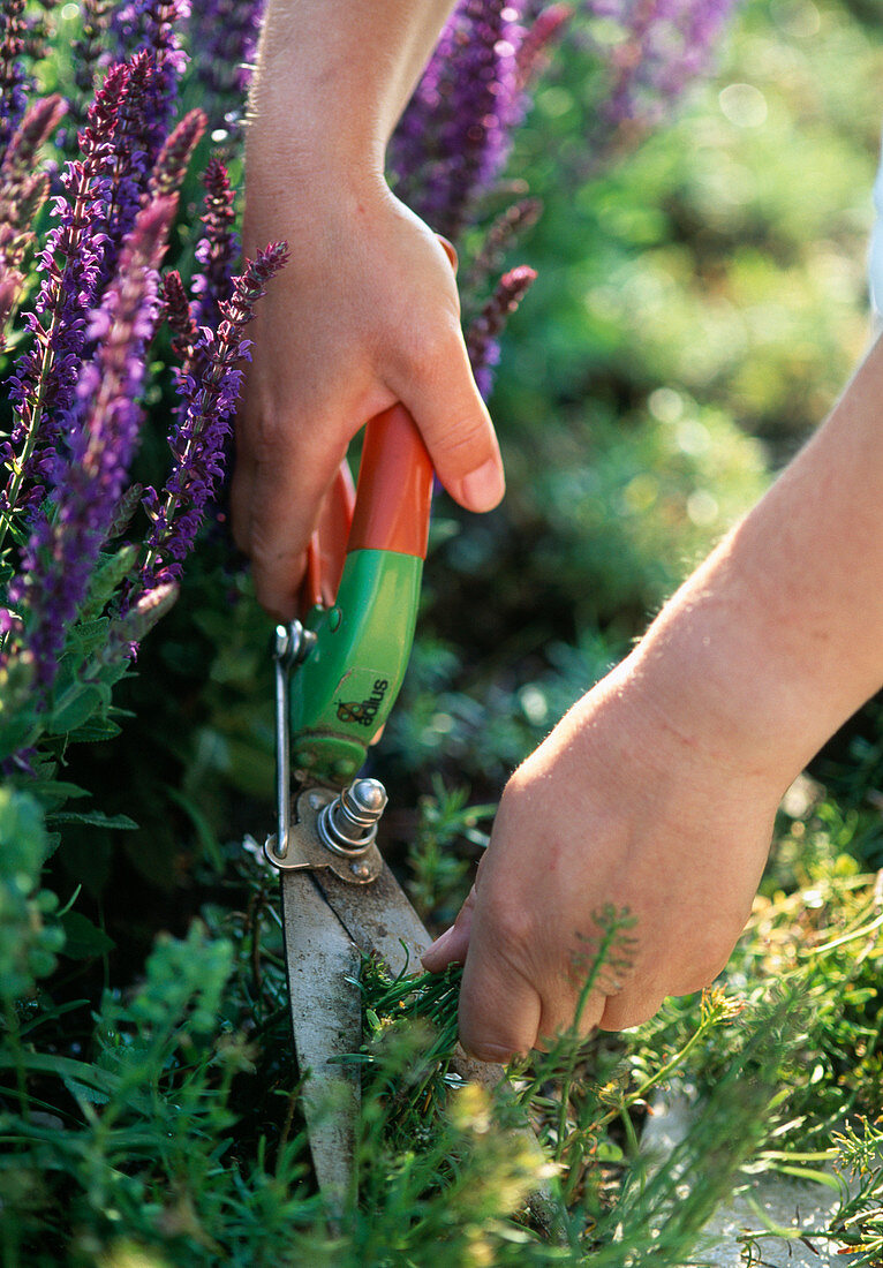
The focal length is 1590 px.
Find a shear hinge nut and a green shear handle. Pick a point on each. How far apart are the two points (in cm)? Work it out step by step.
Shear hinge nut: at (353, 819), depth ~ 51.0 cm
Green shear handle: at (363, 606), depth ~ 52.8 cm
Gap across the image ~ 6.8 cm
Depth gap = 52.8 - 51.0 = 1.8 cm
Distance = sqrt(gap across the image**2 + depth gap**2) = sqrt(6.8**2 + 1.8**2) = 7.0 cm
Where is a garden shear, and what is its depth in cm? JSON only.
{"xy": [327, 778], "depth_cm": 53.9}
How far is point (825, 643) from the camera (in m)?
0.443
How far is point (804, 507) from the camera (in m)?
0.444
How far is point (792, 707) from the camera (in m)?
0.445
